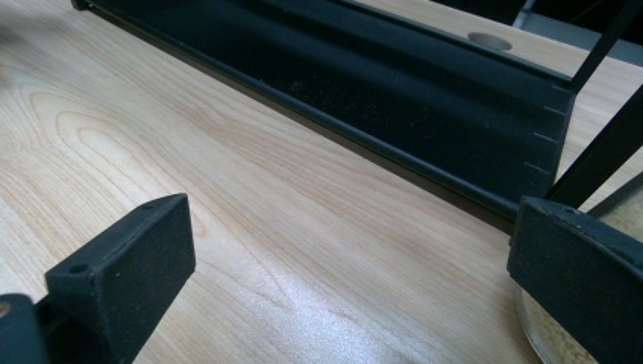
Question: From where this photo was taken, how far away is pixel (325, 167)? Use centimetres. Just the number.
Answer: 24

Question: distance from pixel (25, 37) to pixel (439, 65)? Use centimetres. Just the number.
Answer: 41

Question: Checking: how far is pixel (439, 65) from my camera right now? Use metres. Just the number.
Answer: 0.34

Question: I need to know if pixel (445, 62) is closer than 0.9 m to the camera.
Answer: yep

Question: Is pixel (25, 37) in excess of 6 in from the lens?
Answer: yep

